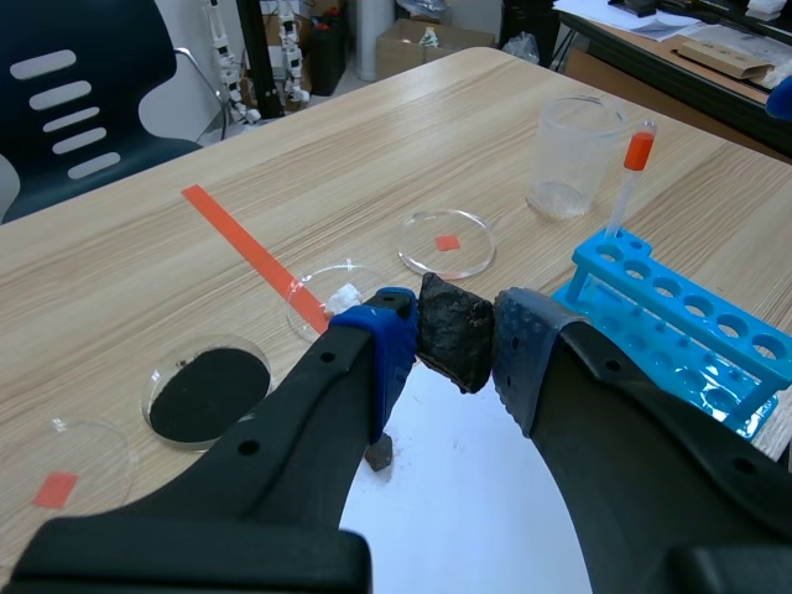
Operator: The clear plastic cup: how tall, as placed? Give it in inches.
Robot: It stands 3.6 in high.
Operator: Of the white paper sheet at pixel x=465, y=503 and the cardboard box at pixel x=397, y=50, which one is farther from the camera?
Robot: The cardboard box, I'd say.
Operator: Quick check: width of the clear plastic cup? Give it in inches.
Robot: Best guess: 2.7 in.
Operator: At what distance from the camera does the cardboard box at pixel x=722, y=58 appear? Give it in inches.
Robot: Approximately 33.3 in.
